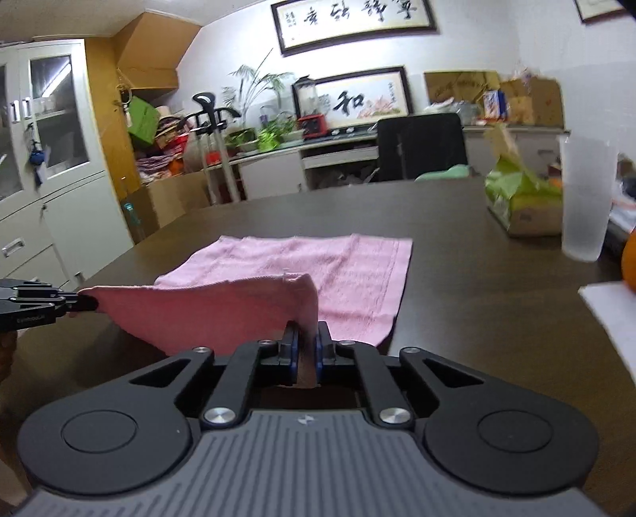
Between pixel (373, 81) and pixel (556, 193), the more distant from the lens is pixel (373, 81).
Pixel (168, 173) appears at a camera distance of 2.2 m.
In terms of distance to the camera, between pixel (198, 109) and pixel (289, 57) the larger belongs to pixel (198, 109).
Along the camera's viewing axis, pixel (325, 65) is 1.9 m out.
The Euclidean distance from pixel (373, 81) to pixel (556, 193) measures 2.0 m.
